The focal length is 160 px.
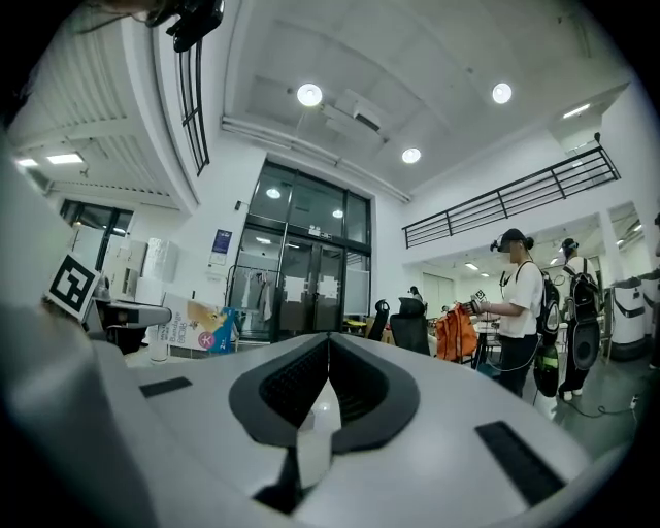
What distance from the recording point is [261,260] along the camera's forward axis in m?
3.082

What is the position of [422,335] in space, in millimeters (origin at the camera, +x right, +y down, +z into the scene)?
(785, 648, 1156)

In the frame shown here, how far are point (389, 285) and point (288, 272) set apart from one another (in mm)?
2698

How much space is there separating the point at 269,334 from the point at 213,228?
2.329 meters

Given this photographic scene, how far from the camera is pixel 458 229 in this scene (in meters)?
3.287

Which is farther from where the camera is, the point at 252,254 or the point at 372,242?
the point at 372,242

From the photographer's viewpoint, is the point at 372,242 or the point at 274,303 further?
the point at 372,242

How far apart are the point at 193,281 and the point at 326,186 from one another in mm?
3959

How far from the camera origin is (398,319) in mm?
1127

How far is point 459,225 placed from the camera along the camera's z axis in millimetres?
3257

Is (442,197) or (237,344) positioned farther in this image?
(442,197)

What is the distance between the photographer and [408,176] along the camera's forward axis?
4685mm

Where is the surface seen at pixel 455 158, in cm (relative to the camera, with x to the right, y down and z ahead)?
(359.8, -295.7, 332.0)

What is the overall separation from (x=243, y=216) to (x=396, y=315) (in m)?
3.066

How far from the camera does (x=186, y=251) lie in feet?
7.170

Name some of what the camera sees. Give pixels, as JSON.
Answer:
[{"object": "bandage box", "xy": [197, 328]}]

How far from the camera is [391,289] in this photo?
13.598ft

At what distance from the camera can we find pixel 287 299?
3162 mm
